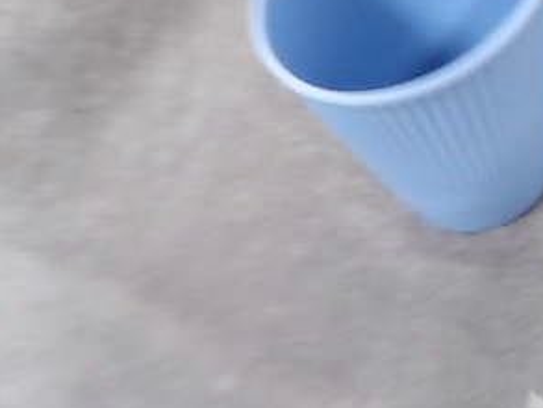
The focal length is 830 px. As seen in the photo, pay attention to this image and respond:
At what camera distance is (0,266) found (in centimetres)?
38.8

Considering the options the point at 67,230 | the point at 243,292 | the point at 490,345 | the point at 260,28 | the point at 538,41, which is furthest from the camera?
the point at 67,230

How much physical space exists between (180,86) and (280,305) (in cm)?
12.9

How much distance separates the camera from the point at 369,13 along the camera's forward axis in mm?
286

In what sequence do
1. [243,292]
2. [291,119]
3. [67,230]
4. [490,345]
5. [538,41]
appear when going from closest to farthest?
[538,41] < [490,345] < [243,292] < [291,119] < [67,230]

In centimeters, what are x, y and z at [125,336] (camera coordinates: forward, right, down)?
(34.2, -6.1, 5.5)

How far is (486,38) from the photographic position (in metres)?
0.290

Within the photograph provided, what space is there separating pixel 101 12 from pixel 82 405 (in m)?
0.210

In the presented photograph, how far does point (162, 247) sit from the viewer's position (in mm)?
355

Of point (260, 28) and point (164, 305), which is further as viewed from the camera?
point (164, 305)

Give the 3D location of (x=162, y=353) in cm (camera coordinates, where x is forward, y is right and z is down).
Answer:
(33.0, -4.4, 6.0)

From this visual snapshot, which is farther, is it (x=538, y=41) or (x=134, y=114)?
(x=134, y=114)

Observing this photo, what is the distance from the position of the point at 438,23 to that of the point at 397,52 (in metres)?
0.017

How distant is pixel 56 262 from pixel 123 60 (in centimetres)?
10.8

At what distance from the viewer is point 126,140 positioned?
0.392m

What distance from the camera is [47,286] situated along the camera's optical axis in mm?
371

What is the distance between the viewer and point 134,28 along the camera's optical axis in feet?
1.390

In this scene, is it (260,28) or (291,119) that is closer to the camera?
(260,28)

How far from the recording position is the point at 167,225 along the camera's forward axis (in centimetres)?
35.9

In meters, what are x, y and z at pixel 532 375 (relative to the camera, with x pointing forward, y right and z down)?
(0.269, 0.084, 0.055)

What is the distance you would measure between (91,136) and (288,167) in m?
0.110

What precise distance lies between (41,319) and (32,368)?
0.073ft

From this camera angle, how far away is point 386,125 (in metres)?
0.225
